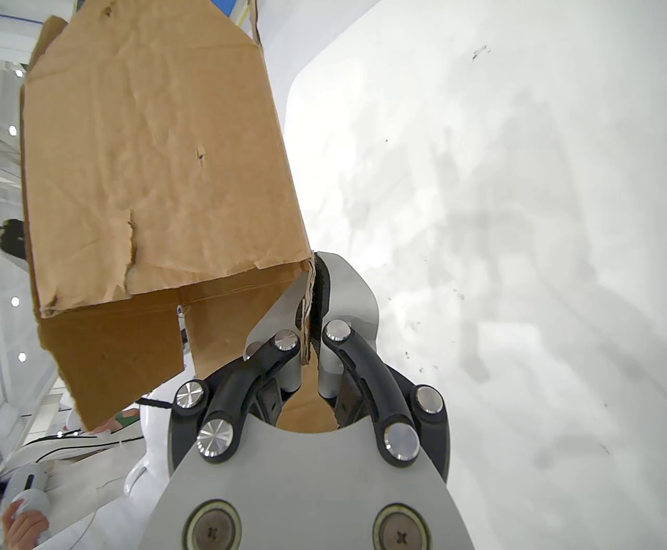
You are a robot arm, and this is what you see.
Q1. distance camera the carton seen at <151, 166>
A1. approximately 89 mm

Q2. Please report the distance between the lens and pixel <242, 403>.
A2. approximately 67 mm

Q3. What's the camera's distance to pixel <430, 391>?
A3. approximately 72 mm

